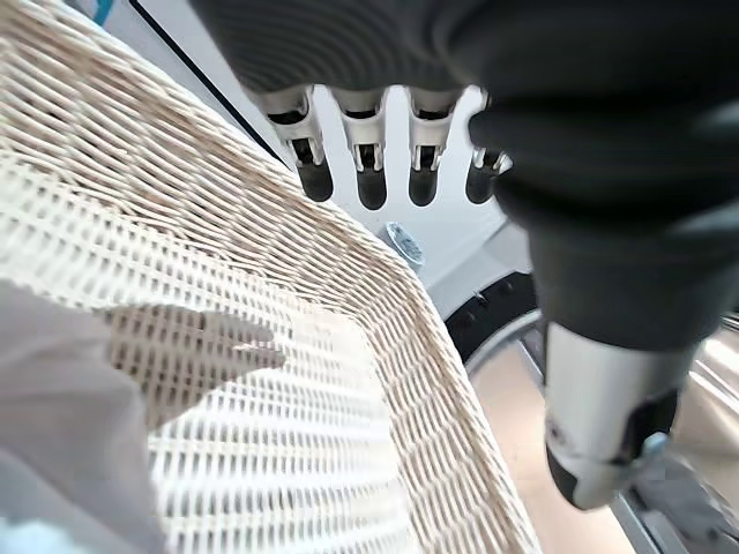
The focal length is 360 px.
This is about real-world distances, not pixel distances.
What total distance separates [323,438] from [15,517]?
16.6 cm

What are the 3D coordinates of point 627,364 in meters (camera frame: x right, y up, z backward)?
(0.042, -0.011, -0.061)

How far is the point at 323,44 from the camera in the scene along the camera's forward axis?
0.221 ft

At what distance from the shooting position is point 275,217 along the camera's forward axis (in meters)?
0.247

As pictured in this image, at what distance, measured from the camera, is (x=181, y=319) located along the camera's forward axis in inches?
7.85

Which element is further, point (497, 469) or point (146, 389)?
point (497, 469)

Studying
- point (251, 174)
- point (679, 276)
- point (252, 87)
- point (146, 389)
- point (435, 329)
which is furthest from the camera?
point (435, 329)

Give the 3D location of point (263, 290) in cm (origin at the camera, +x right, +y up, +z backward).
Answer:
(-8.3, 0.5, -26.2)

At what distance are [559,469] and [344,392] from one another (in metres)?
0.203

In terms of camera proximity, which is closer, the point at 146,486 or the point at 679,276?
the point at 679,276

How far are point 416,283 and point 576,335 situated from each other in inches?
10.63

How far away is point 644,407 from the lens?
0.065 m

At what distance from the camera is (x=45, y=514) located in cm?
8.6

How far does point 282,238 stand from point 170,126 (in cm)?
9.3

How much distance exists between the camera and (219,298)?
0.227 meters

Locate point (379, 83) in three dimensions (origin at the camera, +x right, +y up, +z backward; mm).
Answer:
(0, 44, -75)

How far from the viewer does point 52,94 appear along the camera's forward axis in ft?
0.517

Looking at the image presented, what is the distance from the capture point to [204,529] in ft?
0.461

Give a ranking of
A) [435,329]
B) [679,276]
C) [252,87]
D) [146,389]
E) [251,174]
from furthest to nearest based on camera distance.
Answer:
[435,329] → [251,174] → [146,389] → [252,87] → [679,276]

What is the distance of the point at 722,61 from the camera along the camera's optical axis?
4.1 cm

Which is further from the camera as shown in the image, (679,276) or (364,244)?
(364,244)

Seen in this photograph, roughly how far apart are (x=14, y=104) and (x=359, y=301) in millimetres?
240

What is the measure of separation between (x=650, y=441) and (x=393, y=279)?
26.1 cm
